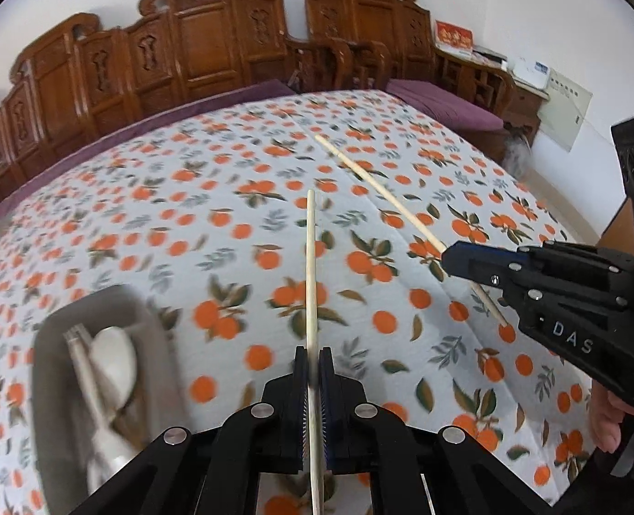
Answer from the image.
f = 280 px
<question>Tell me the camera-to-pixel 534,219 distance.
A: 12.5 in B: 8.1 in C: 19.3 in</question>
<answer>A</answer>
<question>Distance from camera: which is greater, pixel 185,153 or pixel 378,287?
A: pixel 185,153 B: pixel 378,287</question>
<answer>A</answer>
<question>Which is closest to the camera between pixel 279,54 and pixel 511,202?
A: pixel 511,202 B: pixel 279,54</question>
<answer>A</answer>
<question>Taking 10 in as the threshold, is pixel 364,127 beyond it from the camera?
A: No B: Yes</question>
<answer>B</answer>
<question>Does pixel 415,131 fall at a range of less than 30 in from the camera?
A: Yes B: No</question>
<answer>A</answer>
